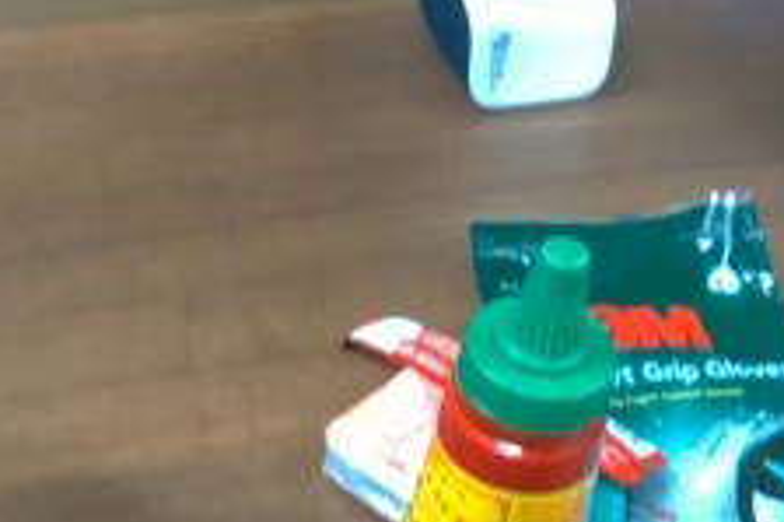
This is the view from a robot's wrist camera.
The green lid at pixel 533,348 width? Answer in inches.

1.4

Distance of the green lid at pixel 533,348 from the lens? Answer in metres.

0.288

